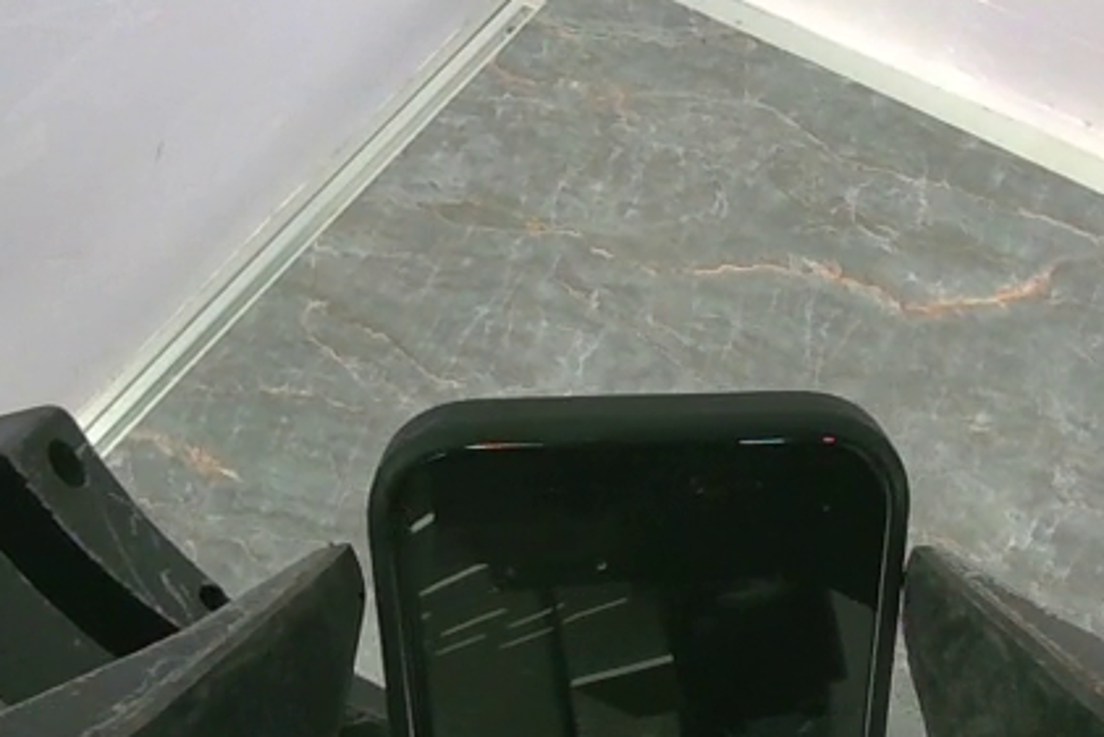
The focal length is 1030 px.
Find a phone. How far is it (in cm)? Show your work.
Position in the image: (638, 594)
Opposite edges: (402, 723), (882, 723)
Size in pixels = 882 - 402 = 480 px
True size: about 7.3 cm
Distance from the camera = focal length * true size / size in pixels = 1030 * 7.3 / 480 = 15.7 cm
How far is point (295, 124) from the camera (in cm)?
61.4
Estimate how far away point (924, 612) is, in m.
0.136
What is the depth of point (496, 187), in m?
0.572
